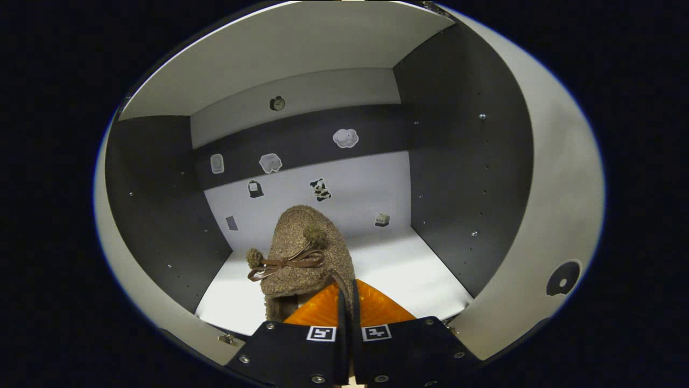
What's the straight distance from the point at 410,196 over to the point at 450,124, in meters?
0.238 m
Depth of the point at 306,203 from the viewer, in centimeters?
37.3 cm
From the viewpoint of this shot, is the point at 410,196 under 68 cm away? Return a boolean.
true
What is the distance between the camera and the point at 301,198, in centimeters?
36.7 cm
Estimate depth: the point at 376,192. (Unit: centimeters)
38.1 cm
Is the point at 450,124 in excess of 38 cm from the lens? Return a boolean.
false
